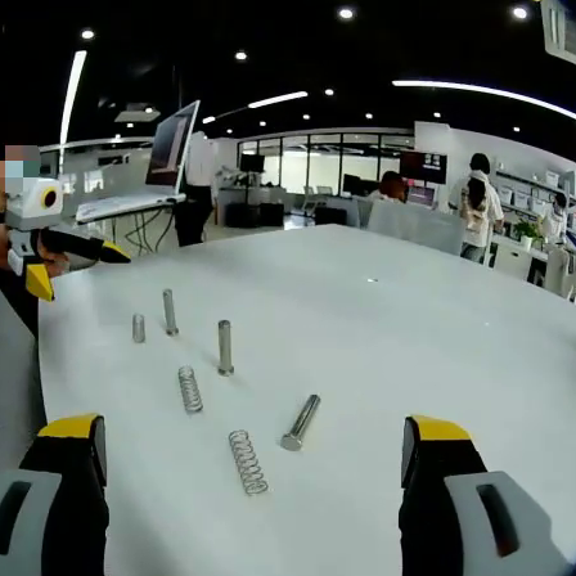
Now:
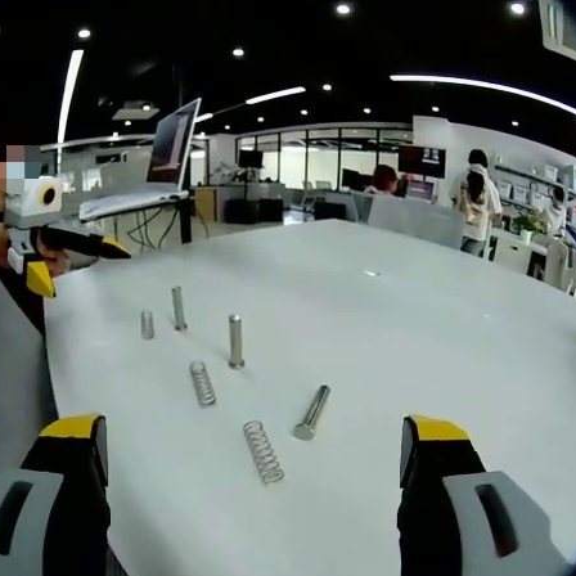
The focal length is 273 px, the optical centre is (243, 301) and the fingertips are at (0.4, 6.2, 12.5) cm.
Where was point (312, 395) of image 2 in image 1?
[302, 405]
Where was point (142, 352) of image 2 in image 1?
[133, 356]
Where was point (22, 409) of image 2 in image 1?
[15, 410]
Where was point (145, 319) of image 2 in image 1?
[137, 323]
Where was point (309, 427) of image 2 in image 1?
[296, 438]
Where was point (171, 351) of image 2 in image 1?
[161, 356]
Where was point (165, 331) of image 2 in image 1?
[156, 335]
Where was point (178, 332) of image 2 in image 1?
[169, 336]
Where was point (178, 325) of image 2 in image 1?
[169, 330]
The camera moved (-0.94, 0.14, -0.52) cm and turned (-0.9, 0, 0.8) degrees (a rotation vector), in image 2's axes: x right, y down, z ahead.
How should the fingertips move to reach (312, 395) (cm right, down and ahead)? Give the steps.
Match in image 1: (302, 405)
Lens distortion: small
With the camera's turn undone = (302, 405) rotated by (0.9, 0, -0.8) degrees = (303, 399)
Parallax in x = 303 − 312 = -9 px, too small to triangulate
Depth ≈ 24.1 cm
Right of the camera ≈ 6.5 cm
Down from the camera ≈ 8.9 cm
Offset = (right, down, depth) − fingertips = (6.5, 8.9, 24.1) − (0.4, 6.2, 12.5) = (6.1, 2.7, 11.6) cm
Is that point where the fingertips would close? no
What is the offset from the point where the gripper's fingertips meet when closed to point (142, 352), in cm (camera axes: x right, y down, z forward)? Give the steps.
Match in image 1: (133, 356)
Lens distortion: small
With the camera's turn undone = (133, 356) rotated by (0.9, 0, -0.8) degrees = (134, 353)
Parallax in x = 134 − 142 = -8 px, too small to triangulate
Depth ≈ 30.2 cm
Right of the camera ≈ -12.0 cm
Down from the camera ≈ 6.1 cm
Offset = (right, down, depth) − fingertips = (-12.0, 6.1, 30.2) − (0.4, 6.2, 12.5) = (-12.4, -0.1, 17.7) cm
Is that point where the fingertips would close? no
